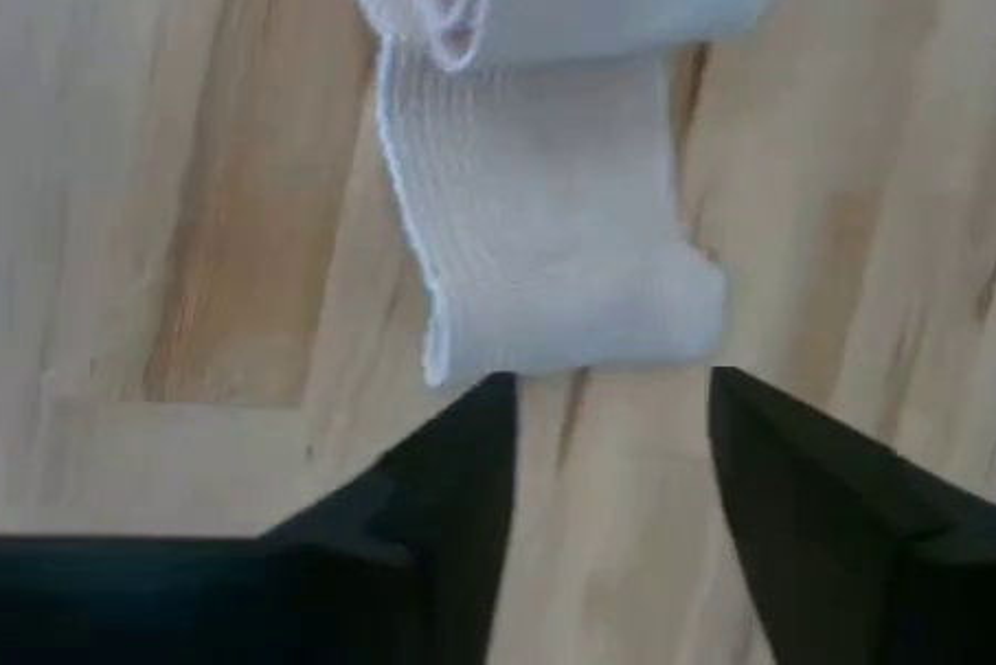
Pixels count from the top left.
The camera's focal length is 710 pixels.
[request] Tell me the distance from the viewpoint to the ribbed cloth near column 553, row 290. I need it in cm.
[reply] 17.8 cm
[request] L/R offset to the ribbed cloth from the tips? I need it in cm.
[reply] left: 1.0 cm
